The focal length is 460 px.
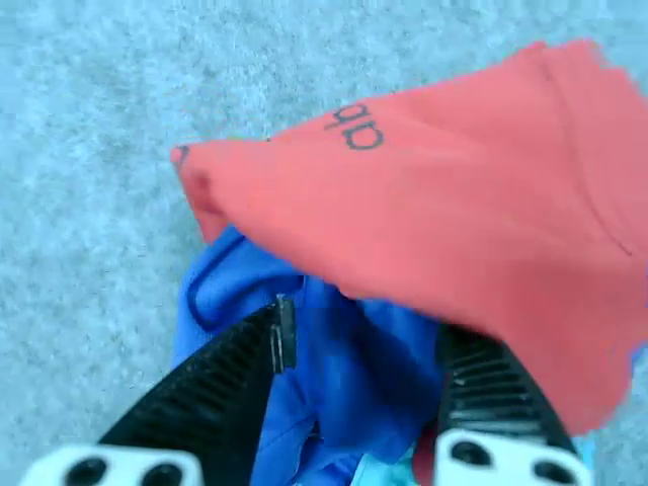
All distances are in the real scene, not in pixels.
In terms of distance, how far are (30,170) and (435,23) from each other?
186mm

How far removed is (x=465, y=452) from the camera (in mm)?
78

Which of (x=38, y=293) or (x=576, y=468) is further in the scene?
(x=38, y=293)

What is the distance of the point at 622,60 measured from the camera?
0.21m

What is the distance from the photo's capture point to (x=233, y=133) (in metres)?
0.20

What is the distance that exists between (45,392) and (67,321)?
0.111 ft

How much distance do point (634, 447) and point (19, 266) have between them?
1.007 ft

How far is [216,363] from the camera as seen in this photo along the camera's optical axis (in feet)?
0.33

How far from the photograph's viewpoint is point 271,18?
19.9 centimetres

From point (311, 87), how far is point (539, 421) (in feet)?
0.53

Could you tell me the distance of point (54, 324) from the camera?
0.20 m

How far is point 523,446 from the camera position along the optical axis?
0.252 feet

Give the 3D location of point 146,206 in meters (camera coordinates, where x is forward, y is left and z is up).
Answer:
(0.202, 0.073, 0.014)

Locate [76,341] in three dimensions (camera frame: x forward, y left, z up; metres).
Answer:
(0.205, 0.104, -0.046)

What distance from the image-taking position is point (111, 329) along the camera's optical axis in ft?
0.68

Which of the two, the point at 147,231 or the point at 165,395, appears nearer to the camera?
the point at 165,395

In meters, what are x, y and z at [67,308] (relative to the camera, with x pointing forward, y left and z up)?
(0.203, 0.108, -0.031)

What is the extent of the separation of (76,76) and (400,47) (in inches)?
5.48

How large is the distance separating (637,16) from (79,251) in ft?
0.90

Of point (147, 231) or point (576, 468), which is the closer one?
point (576, 468)

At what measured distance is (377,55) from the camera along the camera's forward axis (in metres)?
0.20
